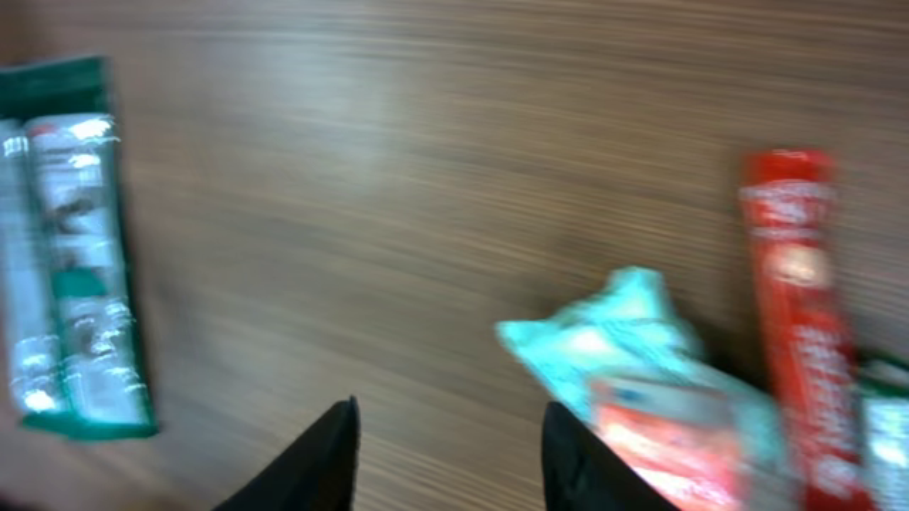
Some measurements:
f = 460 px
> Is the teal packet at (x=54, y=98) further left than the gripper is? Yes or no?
yes
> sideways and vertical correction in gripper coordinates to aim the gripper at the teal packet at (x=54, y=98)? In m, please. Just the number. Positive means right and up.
[-0.287, 0.037]
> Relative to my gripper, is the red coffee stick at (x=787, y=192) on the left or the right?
right
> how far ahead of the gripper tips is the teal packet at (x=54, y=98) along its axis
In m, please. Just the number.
0.272
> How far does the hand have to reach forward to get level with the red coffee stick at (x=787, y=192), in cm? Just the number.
11.5
